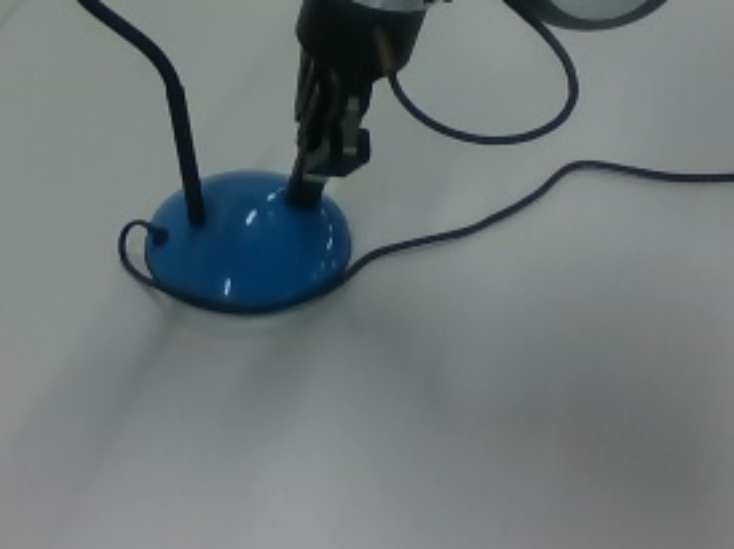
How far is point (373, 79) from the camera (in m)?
0.984
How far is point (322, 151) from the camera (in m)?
1.003
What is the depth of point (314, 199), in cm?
107.3
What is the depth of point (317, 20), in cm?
97.5
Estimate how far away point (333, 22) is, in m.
0.967
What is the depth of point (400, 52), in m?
0.979
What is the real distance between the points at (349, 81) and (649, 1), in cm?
20.6
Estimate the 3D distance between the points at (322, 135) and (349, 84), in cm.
6.1
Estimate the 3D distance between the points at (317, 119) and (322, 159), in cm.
3.5
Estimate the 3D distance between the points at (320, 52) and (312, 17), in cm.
2.1
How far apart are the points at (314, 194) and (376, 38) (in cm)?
14.5
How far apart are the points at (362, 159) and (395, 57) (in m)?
0.065
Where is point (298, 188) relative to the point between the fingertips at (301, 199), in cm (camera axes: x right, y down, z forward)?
-0.3, -0.8, -1.8
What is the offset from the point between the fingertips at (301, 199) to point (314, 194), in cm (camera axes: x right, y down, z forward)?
0.7, -0.4, -2.1
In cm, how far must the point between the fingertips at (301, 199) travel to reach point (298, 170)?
3.3
